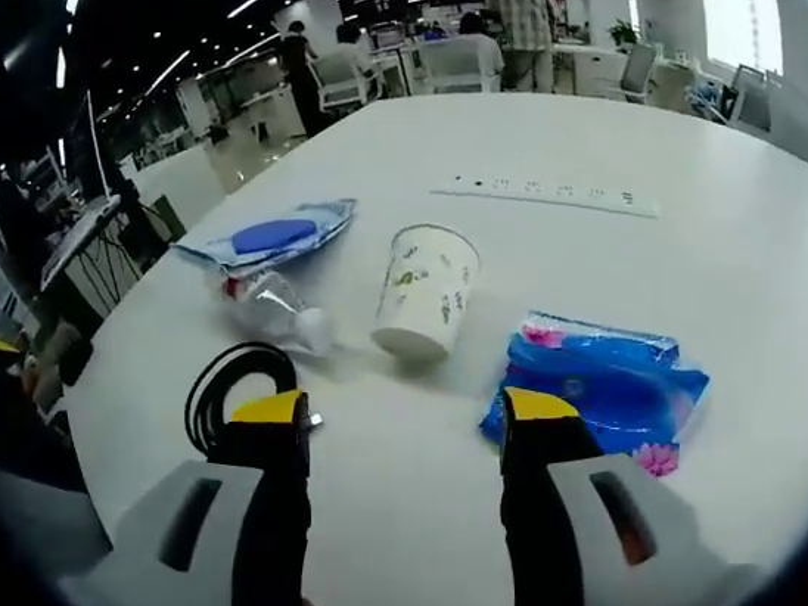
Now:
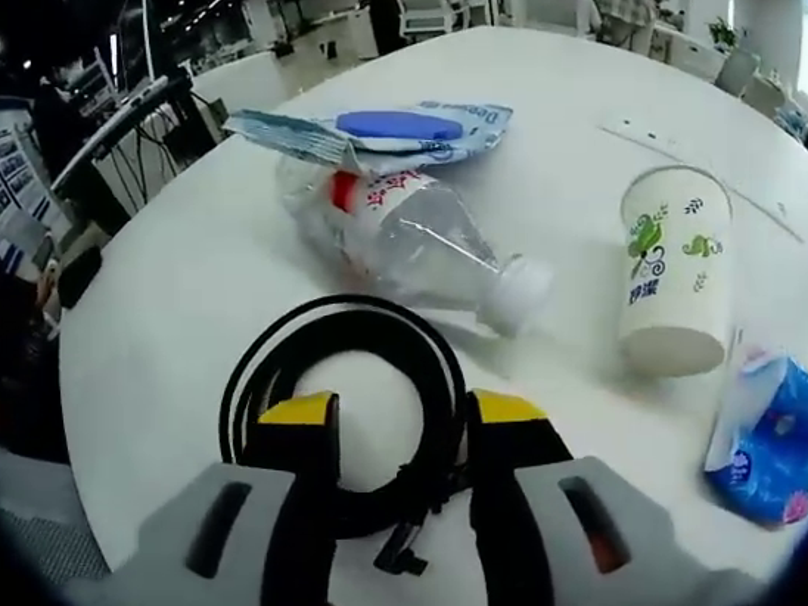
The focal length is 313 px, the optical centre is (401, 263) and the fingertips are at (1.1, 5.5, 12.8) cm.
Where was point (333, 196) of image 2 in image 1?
[229, 291]
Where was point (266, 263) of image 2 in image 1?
[201, 333]
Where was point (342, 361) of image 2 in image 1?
[245, 380]
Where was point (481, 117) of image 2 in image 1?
[334, 211]
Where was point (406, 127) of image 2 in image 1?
[274, 236]
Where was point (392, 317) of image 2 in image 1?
[266, 351]
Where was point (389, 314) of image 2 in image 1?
[265, 350]
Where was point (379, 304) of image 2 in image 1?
[260, 345]
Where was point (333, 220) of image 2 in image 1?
[236, 302]
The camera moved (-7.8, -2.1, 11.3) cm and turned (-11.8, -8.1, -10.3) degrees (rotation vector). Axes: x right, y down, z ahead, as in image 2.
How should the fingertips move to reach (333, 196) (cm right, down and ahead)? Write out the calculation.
Match in image 1: (229, 291)
Lens distortion: too large to triangulate
Estimated depth: about 13.6 cm
Right of the camera = (x - centre x) * depth / focal length = (333 - 401) * 13.6 / 313 = -3.0 cm
Down from the camera = (y - centre y) * depth / focal length = (196 - 263) * 13.6 / 313 = -2.9 cm
From the fingertips = (right, down, depth) - fingertips = (-3.0, -2.9, 13.6) - (1.1, 5.5, 12.8) = (-4.1, -8.4, 0.8) cm
Between the fingers? no
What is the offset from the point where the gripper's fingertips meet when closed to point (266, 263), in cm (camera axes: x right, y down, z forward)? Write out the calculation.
Match in image 1: (201, 333)
Lens distortion: too large to triangulate
Estimated depth: about 18.8 cm
Right of the camera: about -8.7 cm
Down from the camera: about 0.0 cm
From the fingertips = (right, down, depth) - fingertips = (-8.7, 0.0, 18.8) - (1.1, 5.5, 12.8) = (-9.8, -5.5, 6.0) cm
Between the fingers? no
